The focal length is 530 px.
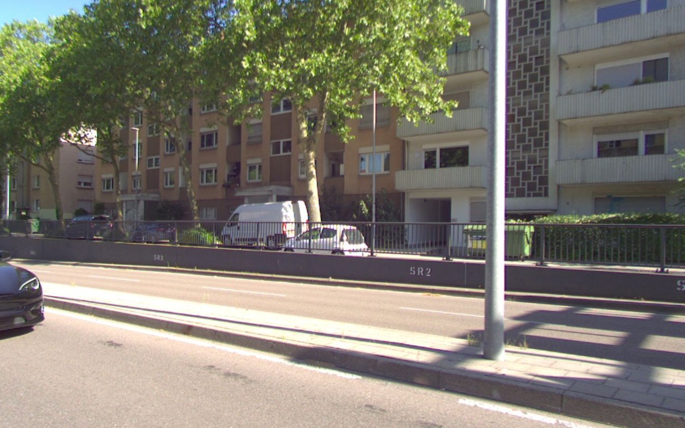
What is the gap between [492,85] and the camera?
17.5 ft

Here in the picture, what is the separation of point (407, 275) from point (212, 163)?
2777 centimetres

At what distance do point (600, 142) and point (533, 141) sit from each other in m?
2.75

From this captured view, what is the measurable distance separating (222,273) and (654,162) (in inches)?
681

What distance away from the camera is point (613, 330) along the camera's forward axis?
8772mm

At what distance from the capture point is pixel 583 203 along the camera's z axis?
82.9ft

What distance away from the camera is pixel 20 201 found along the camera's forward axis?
195ft

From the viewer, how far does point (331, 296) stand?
44.0 ft

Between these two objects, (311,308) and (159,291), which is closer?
(311,308)

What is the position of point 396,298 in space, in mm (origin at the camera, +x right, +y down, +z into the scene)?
(1285, 1996, 13191)

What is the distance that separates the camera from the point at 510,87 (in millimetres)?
5406

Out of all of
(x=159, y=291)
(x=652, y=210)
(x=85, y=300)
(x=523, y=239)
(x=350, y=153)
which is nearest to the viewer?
(x=85, y=300)

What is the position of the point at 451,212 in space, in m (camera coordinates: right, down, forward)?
(5.55, -0.07, 28.65)

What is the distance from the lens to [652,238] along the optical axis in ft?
67.8

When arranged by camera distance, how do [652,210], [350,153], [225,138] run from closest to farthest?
[652,210], [350,153], [225,138]

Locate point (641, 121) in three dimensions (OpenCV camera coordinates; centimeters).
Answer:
(1239, -377, 2407)

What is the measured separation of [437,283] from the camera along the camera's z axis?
14.7 meters

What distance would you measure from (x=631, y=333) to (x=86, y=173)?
5894 cm

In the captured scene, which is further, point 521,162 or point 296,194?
point 296,194

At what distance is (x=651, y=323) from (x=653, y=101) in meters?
15.5

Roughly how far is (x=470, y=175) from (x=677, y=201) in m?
8.12

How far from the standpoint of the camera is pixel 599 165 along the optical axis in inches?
929

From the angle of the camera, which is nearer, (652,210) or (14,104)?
(652,210)
